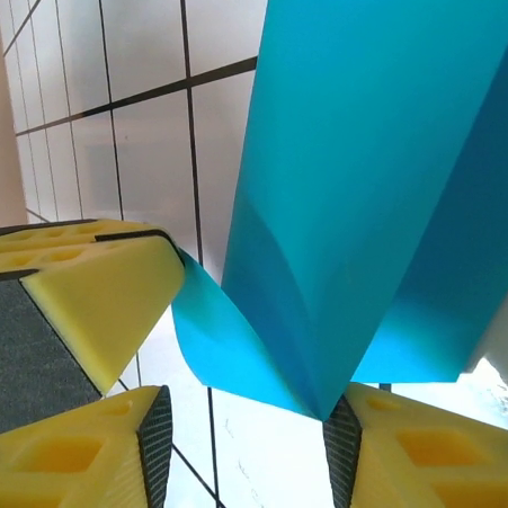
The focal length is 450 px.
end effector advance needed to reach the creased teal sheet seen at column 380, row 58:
31 millimeters
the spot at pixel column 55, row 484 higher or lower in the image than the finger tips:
lower
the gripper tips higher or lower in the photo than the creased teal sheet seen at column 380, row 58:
lower
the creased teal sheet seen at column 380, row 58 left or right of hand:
right
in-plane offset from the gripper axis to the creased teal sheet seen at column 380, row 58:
27 millimeters right, 66 millimeters up
